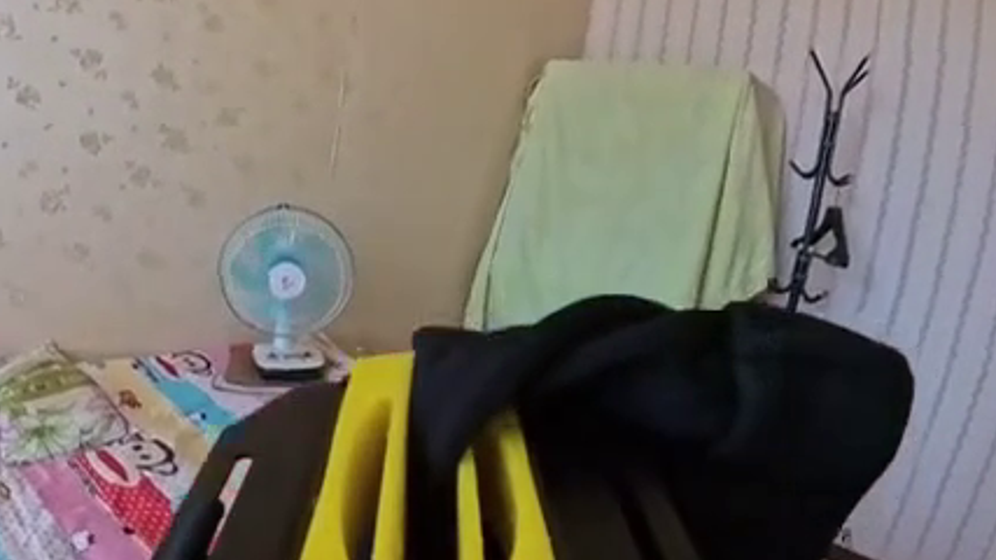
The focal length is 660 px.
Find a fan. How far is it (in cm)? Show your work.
Location: (288, 276)
Endpoints: (225, 292), (348, 292)
Size in the image = 348 - 225 = 123 px
Real size ≈ 31.8 cm
Distance = focal length × real size / size in the image = 660 × 31.8 / 123 = 170.6 cm
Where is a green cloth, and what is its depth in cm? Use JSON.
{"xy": [654, 183], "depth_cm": 206.7}
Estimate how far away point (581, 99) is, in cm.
222.1
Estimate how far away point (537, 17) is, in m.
2.288
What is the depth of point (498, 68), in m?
2.242
